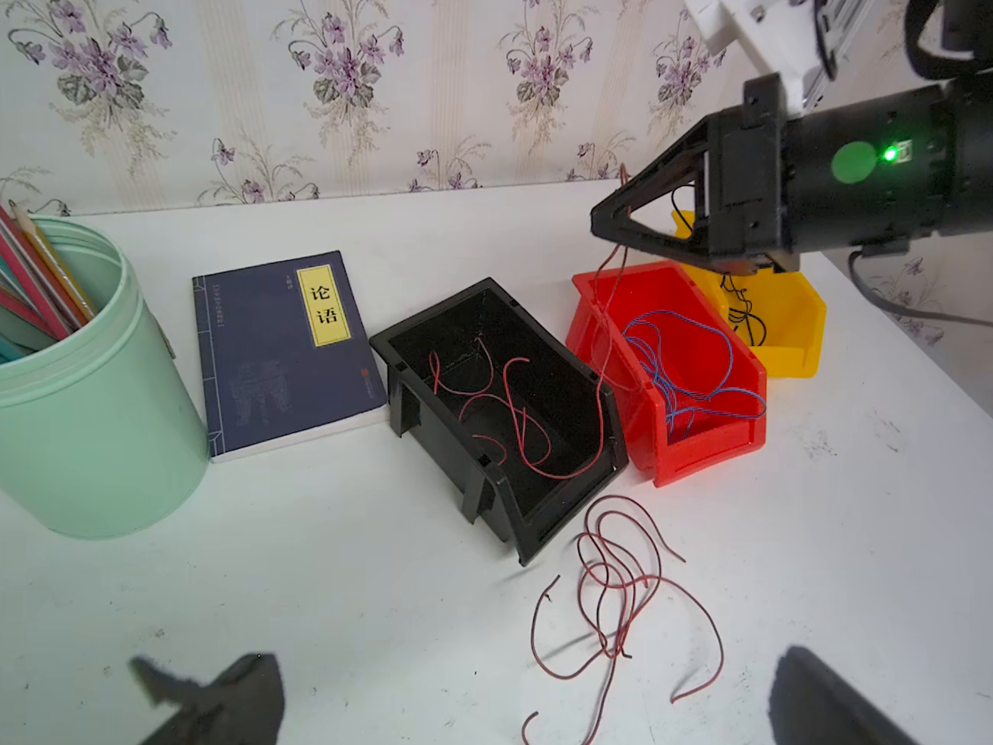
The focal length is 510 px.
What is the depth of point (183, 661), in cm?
29.8
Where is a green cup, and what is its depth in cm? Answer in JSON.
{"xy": [73, 423], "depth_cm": 25.5}
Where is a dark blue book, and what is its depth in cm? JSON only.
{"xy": [290, 379], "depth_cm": 41.3}
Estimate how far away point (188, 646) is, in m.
0.302
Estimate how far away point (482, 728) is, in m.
0.308
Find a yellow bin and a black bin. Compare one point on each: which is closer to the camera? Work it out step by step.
Yellow bin: pixel (787, 341), depth ~ 54.3 cm
Black bin: pixel (503, 483), depth ~ 32.3 cm
Compare the depths: 32.3 < 54.3
Closer to the camera: black bin
